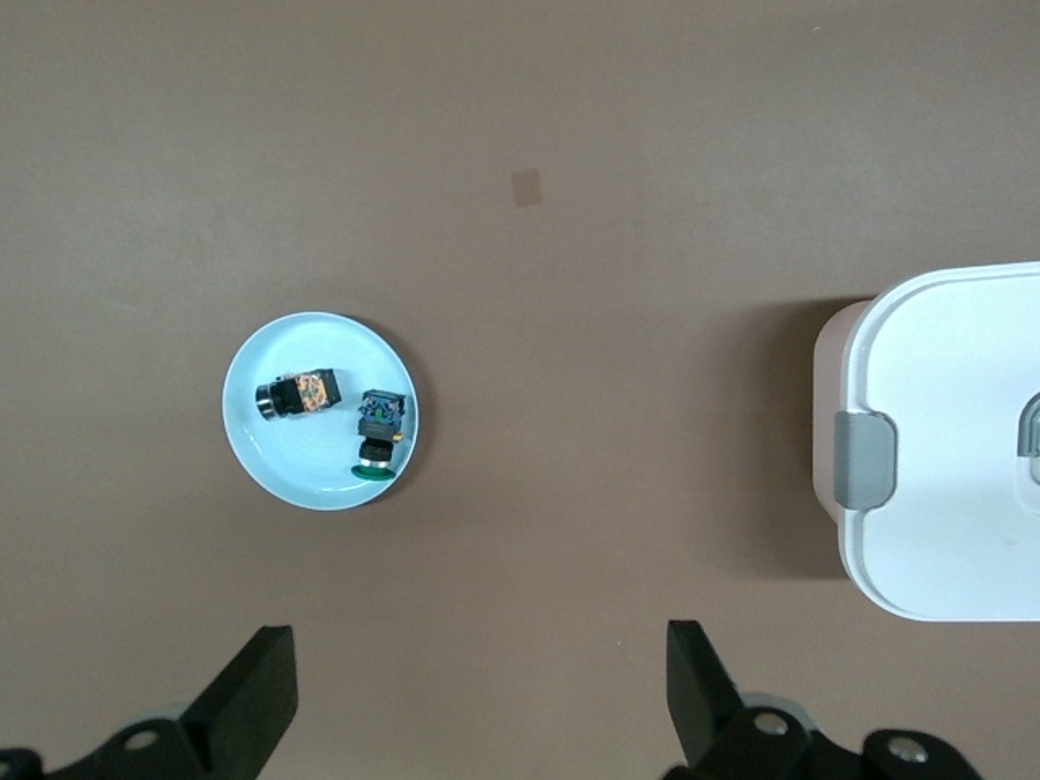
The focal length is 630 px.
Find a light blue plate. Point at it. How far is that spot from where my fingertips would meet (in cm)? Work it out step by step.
Where the fingertips would meet: pixel (485, 635), depth ≈ 16.4 cm
Light blue plate: pixel (301, 455), depth ≈ 59.8 cm
Ahead = object depth − fingertip depth = 59.8 − 16.4 = 43.4 cm
Right of the fingertips ≈ -20.2 cm
Down from the fingertips ≈ -0.6 cm
Straight-line distance = √(ahead² + right² + down²) = √(43.4² + (-20.2)² + (-0.6)²) = 47.9 cm
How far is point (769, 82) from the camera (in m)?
0.514
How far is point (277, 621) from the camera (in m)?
0.632
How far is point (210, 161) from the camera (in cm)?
56.2
